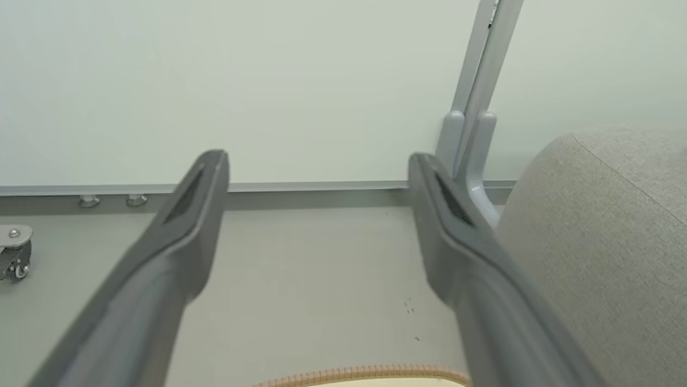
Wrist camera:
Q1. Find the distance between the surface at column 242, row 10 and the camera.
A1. 653mm

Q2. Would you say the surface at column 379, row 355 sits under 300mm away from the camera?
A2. nope

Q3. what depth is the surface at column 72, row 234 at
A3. 773mm

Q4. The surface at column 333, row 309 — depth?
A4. 736mm

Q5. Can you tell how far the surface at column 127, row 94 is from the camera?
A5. 684mm

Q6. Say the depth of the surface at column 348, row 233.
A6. 886mm

